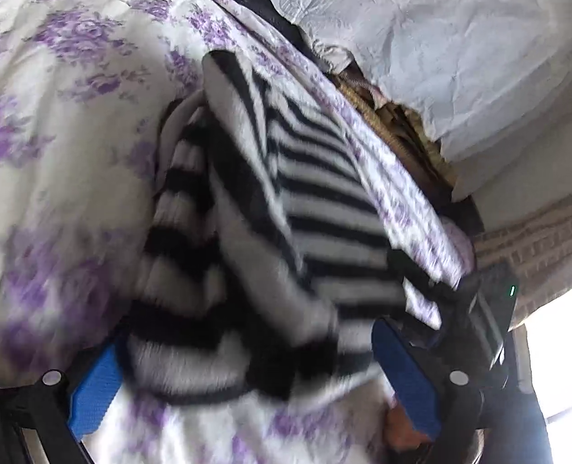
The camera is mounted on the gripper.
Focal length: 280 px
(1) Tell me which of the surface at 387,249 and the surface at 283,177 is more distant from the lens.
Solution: Of the surface at 387,249 and the surface at 283,177, the one with the larger depth is the surface at 387,249.
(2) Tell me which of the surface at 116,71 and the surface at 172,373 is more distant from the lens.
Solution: Of the surface at 116,71 and the surface at 172,373, the one with the larger depth is the surface at 116,71.
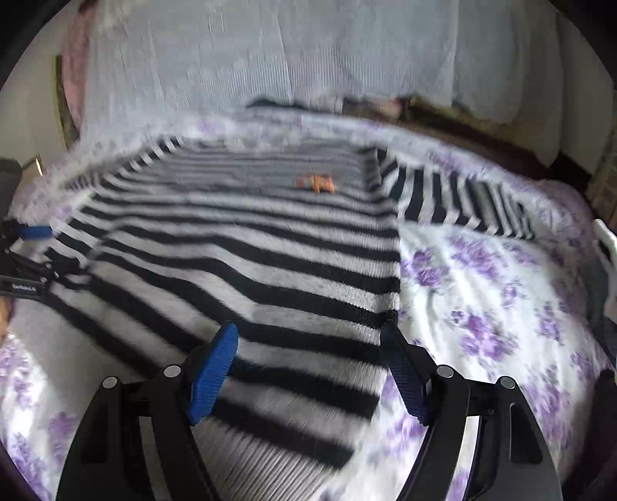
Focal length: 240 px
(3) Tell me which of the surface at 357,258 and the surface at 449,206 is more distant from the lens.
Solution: Of the surface at 357,258 and the surface at 449,206, the one with the larger depth is the surface at 449,206.
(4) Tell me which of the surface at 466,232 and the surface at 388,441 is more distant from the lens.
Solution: Of the surface at 466,232 and the surface at 388,441, the one with the larger depth is the surface at 466,232.
